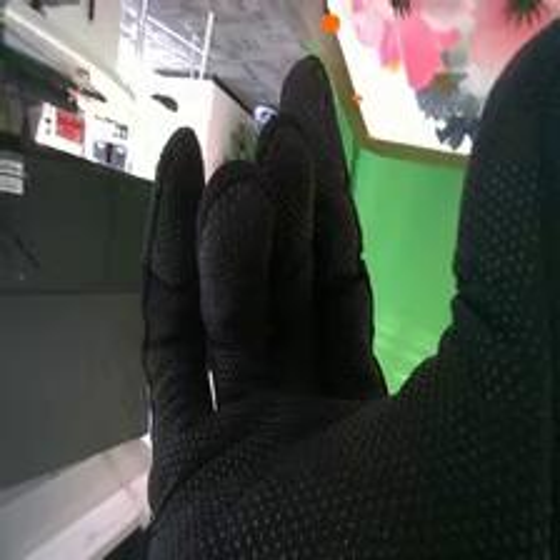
Estimate the camera's range to the striped white label located at (11,173). Answer: Somewhere near 47.4 cm.
In the actual world, the spot at pixel (71,56) is how far from the striped white label located at (11,173)? Answer: I'd say 16.5 cm.
Need depth of the spot at pixel (378,226) from the camera. Answer: Looks like 128.0 cm.
Estimate how far from the lens the spot at pixel (416,321) is. Answer: Its depth is about 120.3 cm.
